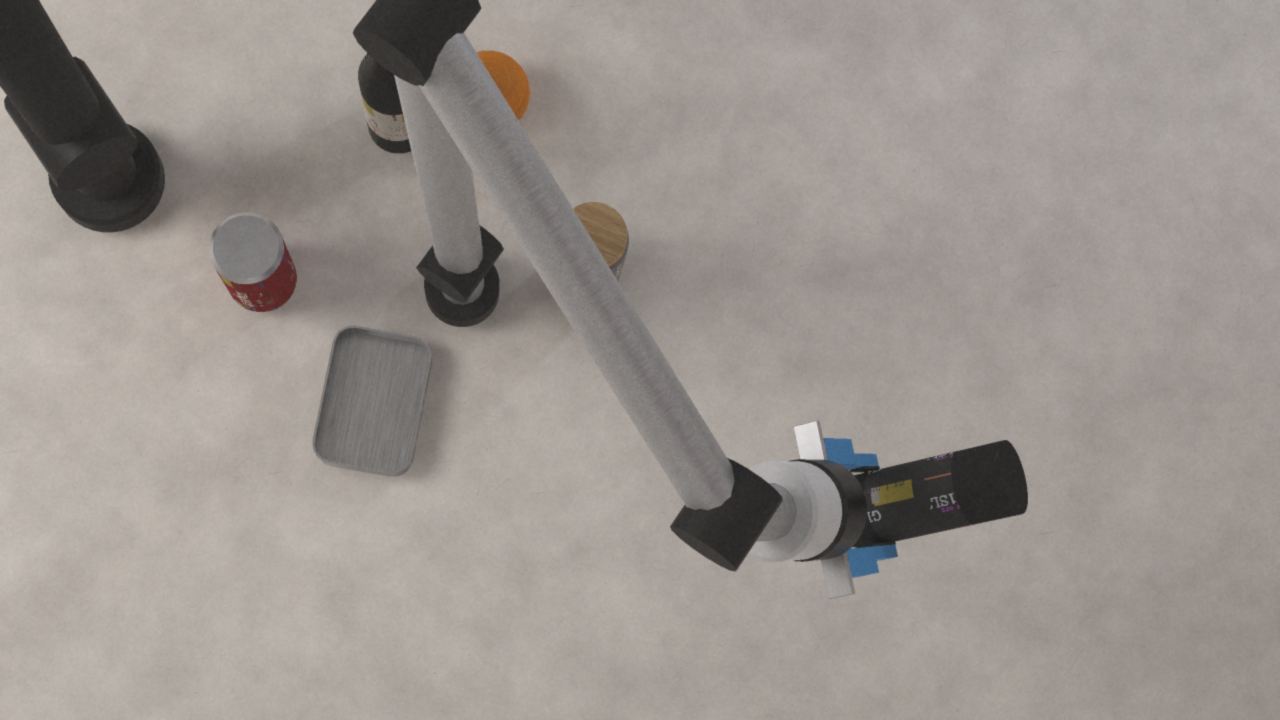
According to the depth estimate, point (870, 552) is 1.5 m from the camera.
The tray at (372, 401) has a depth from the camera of 1.8 m.
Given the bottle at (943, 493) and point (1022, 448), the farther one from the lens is point (1022, 448).
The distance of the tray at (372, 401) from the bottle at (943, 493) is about 0.6 m.
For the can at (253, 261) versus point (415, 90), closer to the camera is point (415, 90).
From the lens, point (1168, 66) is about 1.9 m away.
